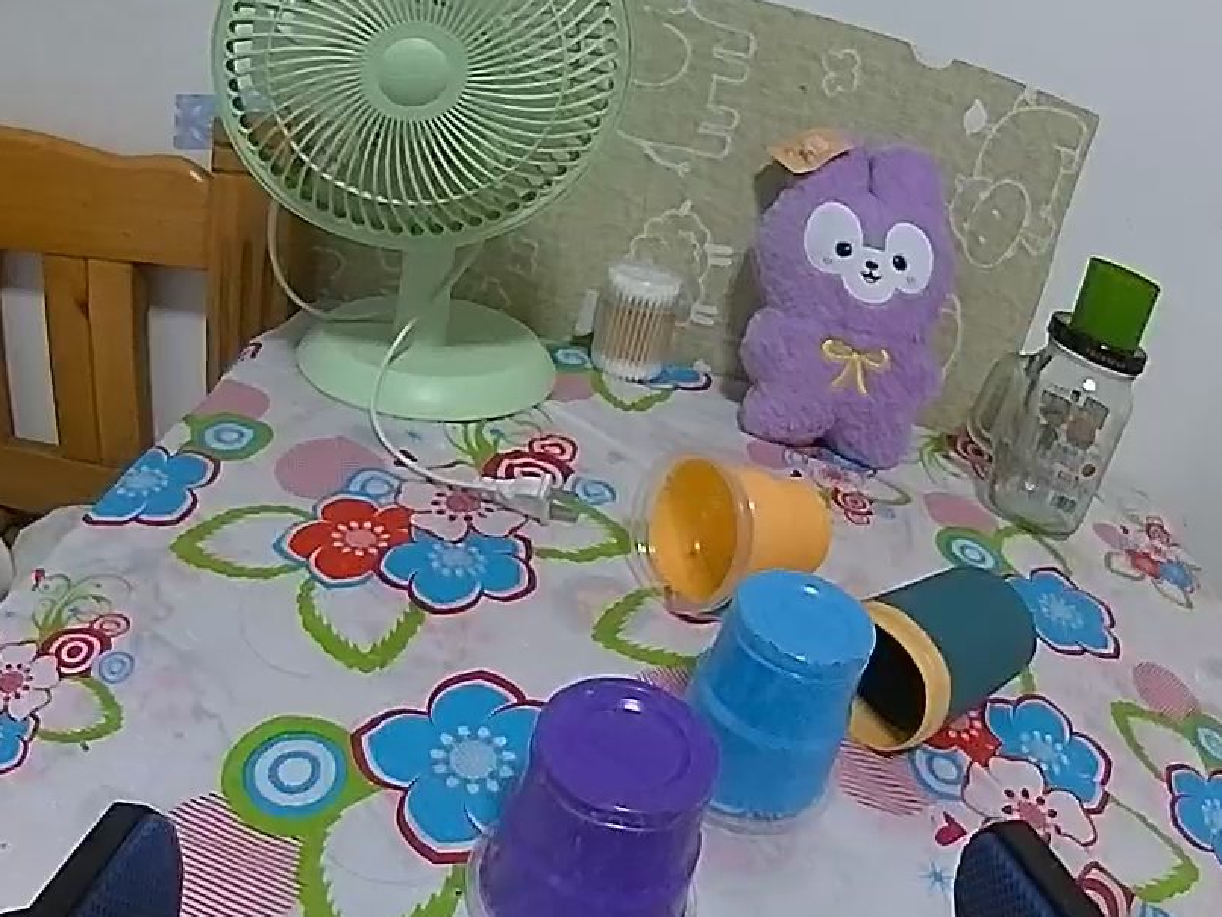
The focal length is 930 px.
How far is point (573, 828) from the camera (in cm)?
24.2
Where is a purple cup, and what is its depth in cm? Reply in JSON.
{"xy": [598, 840], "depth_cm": 24.2}
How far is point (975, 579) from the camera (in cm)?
41.3
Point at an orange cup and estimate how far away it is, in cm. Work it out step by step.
Location: (730, 529)
Opposite edges: (646, 527), (823, 563)
Size in the image = √((823 - 646)² + (563 - 527)²) = 181 px
True size ≈ 9.0 cm
Distance from the camera = focal length · true size / size in the image = 930 · 9.0 / 181 = 46.2 cm
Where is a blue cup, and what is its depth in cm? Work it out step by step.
Location: (777, 702)
Opposite edges: (735, 816), (810, 574)
Size in the image = √((810 - 735)² + (816 - 574)²) = 253 px
True size ≈ 9.2 cm
Distance from the camera = focal length · true size / size in the image = 930 · 9.2 / 253 = 33.8 cm
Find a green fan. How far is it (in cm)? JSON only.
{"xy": [419, 125], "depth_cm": 43.0}
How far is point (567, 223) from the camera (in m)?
0.66
